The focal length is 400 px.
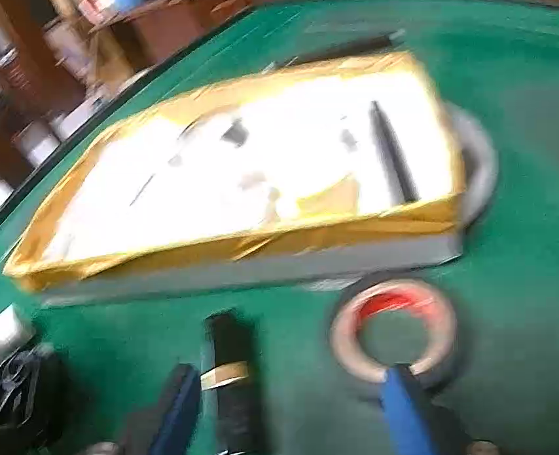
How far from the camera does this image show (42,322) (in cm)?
26.5

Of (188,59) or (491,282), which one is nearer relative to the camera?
(491,282)

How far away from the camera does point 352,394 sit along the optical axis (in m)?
0.162

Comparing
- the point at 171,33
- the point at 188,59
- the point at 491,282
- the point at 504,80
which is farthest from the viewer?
the point at 171,33

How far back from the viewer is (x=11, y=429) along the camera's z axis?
13.7 cm

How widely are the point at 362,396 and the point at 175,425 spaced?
10.1 centimetres

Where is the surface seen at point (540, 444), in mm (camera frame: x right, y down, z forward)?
(104, 84, 118)

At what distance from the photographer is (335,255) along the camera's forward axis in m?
0.192

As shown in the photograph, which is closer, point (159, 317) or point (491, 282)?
point (491, 282)

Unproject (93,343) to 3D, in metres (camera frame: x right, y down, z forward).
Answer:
(-0.121, 0.072, 0.232)

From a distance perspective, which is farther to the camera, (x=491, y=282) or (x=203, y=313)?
(x=203, y=313)

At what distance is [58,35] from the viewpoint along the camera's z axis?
3.727 metres

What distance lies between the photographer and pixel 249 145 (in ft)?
1.009

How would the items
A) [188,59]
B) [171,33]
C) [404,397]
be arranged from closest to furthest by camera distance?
[404,397], [188,59], [171,33]

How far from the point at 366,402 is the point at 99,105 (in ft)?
7.672

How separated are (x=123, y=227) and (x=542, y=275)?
284mm

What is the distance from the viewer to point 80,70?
3.371 meters

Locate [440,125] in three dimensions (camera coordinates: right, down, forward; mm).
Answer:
(83, -55, 193)

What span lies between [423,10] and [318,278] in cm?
44.0

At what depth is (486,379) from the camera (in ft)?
0.479

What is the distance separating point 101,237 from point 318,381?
21.7 centimetres

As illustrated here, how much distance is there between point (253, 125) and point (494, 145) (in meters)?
0.191

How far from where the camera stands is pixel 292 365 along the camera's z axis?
7.16 inches
